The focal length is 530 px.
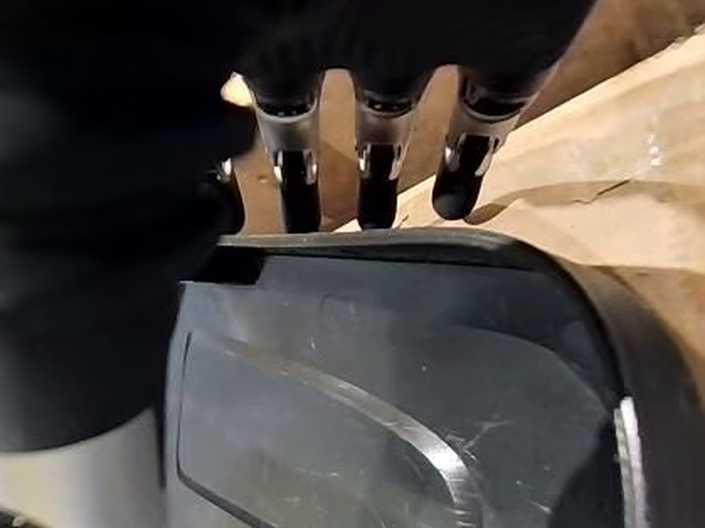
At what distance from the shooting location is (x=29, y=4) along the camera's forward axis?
0.139 ft

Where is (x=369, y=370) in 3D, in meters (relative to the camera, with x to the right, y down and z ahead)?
(0.005, 0.031, 0.150)

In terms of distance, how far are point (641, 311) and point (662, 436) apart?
0.092 ft

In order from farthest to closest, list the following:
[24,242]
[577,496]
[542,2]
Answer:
[577,496], [542,2], [24,242]

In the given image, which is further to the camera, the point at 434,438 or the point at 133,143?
the point at 434,438

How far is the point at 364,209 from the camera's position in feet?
0.57

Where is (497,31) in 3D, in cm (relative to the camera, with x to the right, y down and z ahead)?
(2.1, -3.3, 7.9)

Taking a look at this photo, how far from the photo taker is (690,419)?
0.300 feet

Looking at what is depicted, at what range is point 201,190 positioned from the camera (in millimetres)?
62

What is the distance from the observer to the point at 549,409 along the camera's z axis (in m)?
0.11

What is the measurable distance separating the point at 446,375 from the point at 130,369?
8.5cm

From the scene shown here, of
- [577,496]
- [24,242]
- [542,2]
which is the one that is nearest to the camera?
[24,242]

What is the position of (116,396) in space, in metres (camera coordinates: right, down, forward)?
(-0.029, 0.016, 0.063)

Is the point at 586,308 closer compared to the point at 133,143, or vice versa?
the point at 133,143

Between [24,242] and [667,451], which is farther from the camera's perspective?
[667,451]

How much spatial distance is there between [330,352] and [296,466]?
0.133 feet

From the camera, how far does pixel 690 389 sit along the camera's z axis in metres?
0.10

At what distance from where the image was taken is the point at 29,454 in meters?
0.06

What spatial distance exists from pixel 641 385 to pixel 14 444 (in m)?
0.09

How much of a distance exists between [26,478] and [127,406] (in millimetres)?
14

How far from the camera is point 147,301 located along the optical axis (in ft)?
0.20

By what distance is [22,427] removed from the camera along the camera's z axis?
0.194 feet
